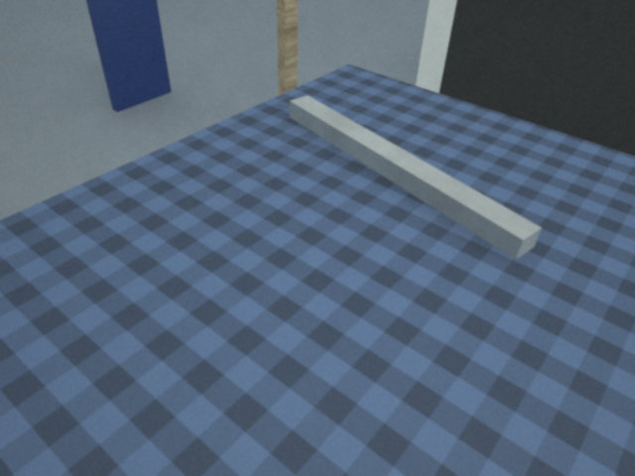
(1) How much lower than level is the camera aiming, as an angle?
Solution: 39°.
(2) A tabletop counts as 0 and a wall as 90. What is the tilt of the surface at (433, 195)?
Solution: 90°.
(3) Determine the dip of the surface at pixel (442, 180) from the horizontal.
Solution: 0°.
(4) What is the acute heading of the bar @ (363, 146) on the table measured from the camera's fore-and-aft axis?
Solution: 40°.
